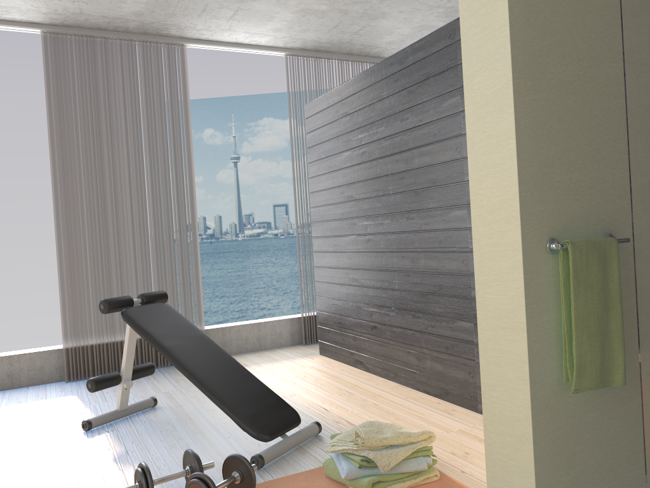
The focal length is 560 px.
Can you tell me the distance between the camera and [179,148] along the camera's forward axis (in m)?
4.79

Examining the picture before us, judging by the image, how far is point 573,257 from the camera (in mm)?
1556

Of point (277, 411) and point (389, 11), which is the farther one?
point (389, 11)

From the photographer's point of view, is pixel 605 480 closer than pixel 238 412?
Yes

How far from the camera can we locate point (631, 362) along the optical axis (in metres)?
1.76

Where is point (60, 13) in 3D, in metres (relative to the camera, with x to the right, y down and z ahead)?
(-1.94, -1.69, 4.12)

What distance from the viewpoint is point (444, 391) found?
333 cm

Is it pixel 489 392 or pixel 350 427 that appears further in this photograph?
pixel 350 427

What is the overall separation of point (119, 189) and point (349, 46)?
8.04 ft

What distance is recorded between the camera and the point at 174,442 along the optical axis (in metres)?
2.92

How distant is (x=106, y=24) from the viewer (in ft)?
14.4

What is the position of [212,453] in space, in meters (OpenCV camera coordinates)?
(-0.54, 1.02, 2.74)

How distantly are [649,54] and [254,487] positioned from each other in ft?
6.30

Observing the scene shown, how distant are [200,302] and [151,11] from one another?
92.3 inches

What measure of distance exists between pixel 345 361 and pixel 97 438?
77.3 inches

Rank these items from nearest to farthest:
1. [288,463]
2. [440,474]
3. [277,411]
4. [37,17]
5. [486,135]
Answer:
1. [486,135]
2. [440,474]
3. [288,463]
4. [277,411]
5. [37,17]

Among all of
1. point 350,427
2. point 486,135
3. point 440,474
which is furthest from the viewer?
point 350,427

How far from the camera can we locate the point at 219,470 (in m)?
2.53

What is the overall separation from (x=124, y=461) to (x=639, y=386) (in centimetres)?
224

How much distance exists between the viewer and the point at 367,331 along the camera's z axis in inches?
161

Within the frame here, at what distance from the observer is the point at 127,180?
460cm

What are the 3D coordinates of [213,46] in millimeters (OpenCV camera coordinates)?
(-974, -1728, 4920)

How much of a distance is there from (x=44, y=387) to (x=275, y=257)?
30041mm
